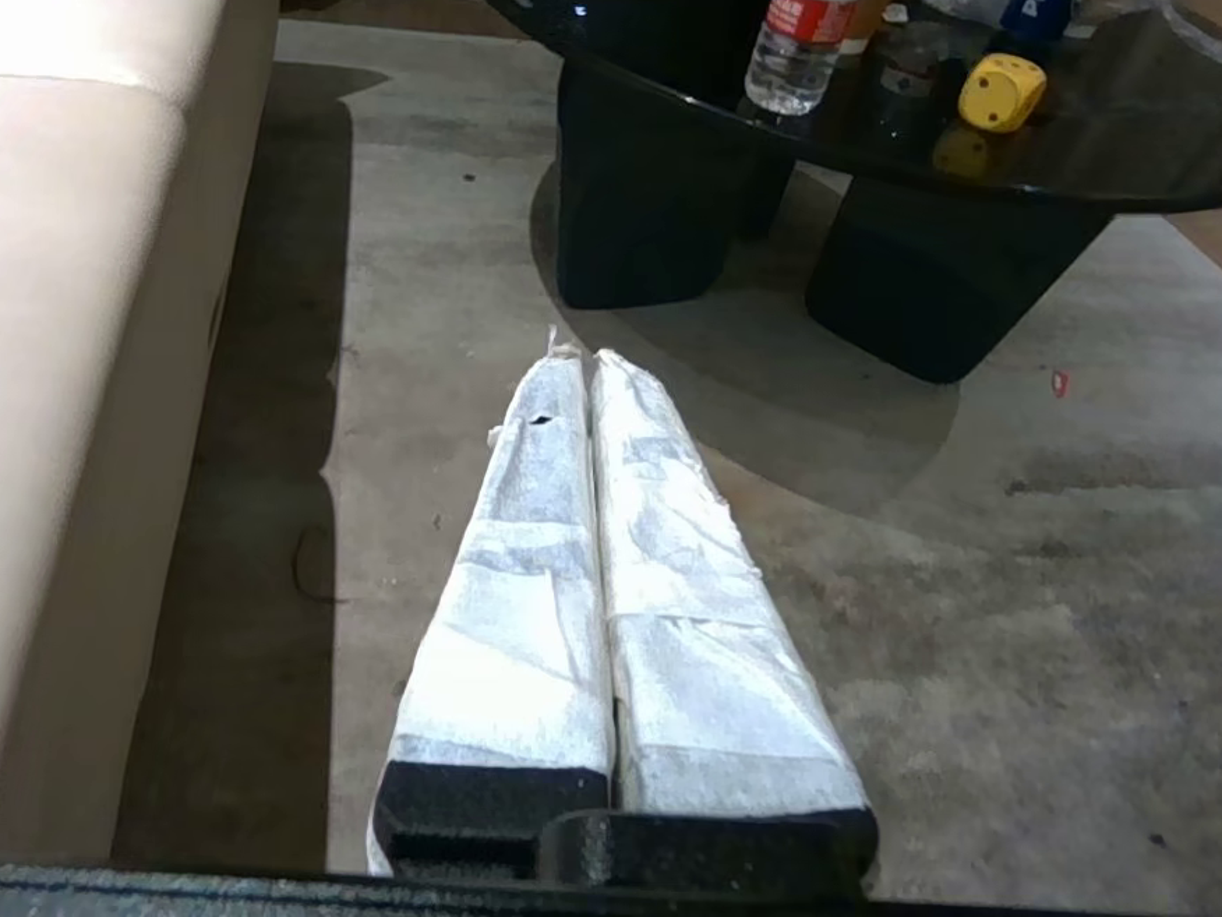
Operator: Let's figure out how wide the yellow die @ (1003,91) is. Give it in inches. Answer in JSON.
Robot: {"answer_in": 2.3}
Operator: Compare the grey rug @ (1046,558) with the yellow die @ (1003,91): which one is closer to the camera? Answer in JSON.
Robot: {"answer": "yellow die"}
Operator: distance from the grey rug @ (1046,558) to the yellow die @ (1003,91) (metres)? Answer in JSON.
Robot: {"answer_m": 0.545}
